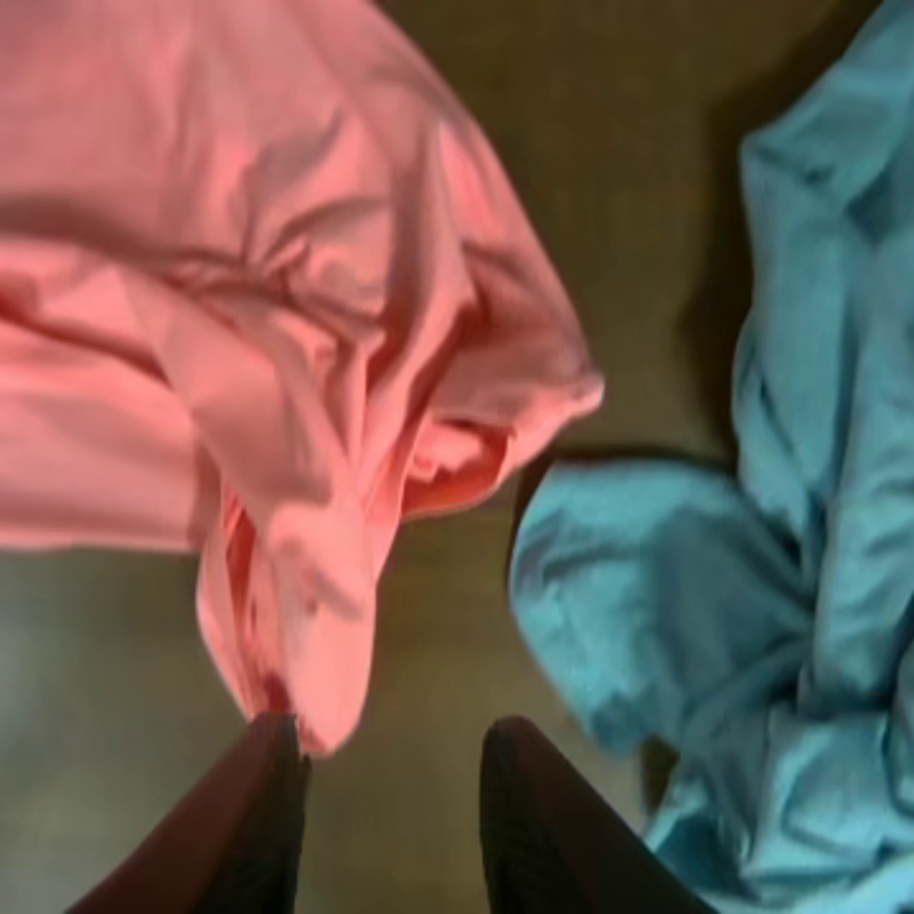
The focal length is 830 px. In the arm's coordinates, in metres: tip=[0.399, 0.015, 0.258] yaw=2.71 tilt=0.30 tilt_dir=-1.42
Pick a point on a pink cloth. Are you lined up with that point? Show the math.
Pink cloth: pixel (67, 270)
Spot straight below the gripper: (494, 438)
Gap right in the picture ≈ -0.186 m
Gap up in the picture ≈ 0.067 m
Picture right, in the arm's axes = (cos(yaw), sin(yaw)) = (cos(2.71), sin(2.71)) = (-0.908, 0.418)
Picture up, in the arm's axes = (-sin(yaw), cos(yaw)) = (-0.418, -0.908)
Move = gap right × picture right + gap up × picture up = -0.186 × (-0.908, 0.418) + 0.067 × (-0.418, -0.908) = (0.141, -0.139) m
Target = tip + move = (0.399, 0.015) + (0.141, -0.139) = (0.540, -0.124) m
Distance to move = √(0.141² + (-0.139)²) = 0.198 m
Lined up (within 0.02 m)? 0.198 ≥ 0.02, so no
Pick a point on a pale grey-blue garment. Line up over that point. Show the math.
Pale grey-blue garment: pixel (760, 618)
Spot straight below the gripper: (494, 438)
Gap right in the picture ≈ 0.106 m
Gap up in the picture ≈ -0.069 m
Picture right, in the arm's axes = (cos(yaw), sin(yaw)) = (cos(2.71), sin(2.71)) = (-0.908, 0.418)
Picture up, in the arm's axes = (-sin(yaw), cos(yaw)) = (-0.418, -0.908)
Move = gap right × picture right + gap up × picture up = 0.106 × (-0.908, 0.418) + (-0.069) × (-0.418, -0.908) = (-0.067, 0.107) m
Target = tip + move = (0.399, 0.015) + (-0.067, 0.107) = (0.332, 0.122) m
Distance to move = √((-0.067)² + 0.107²) = 0.126 m
Already lined up (within 0.02 m)? 0.126 ≥ 0.02, so no
